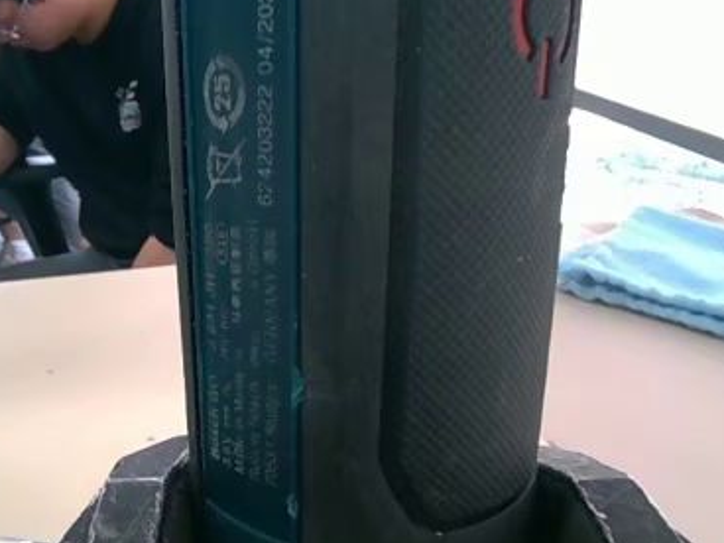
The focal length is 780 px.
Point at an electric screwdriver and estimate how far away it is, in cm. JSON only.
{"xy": [372, 58], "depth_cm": 5.8}
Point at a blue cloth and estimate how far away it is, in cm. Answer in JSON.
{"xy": [697, 274], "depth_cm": 63.3}
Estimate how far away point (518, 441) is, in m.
0.07
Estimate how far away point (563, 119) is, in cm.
6.6
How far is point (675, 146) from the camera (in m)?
1.01
